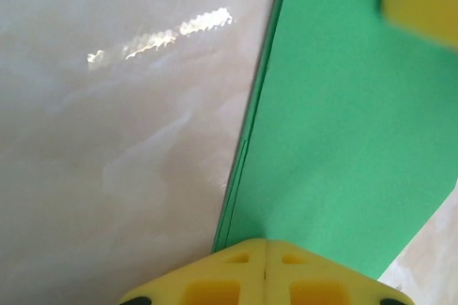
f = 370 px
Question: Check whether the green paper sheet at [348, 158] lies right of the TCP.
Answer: Yes

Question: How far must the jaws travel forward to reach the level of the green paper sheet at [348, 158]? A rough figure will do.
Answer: 2 cm

